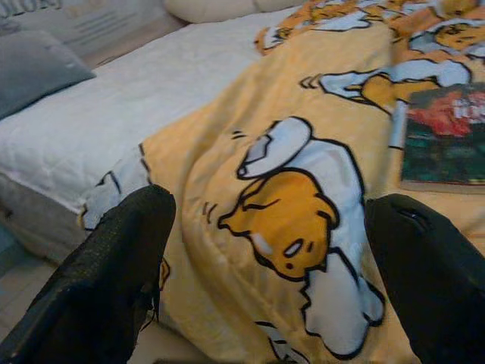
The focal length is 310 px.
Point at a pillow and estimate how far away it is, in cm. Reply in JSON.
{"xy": [38, 66], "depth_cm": 101.2}
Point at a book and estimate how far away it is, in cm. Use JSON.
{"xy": [443, 161], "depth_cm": 33.4}
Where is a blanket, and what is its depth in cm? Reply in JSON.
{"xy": [271, 171], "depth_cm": 39.3}
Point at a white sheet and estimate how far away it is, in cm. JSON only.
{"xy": [63, 142], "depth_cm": 72.5}
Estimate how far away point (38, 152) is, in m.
0.743
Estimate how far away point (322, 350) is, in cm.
32.2
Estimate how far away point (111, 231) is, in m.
0.070
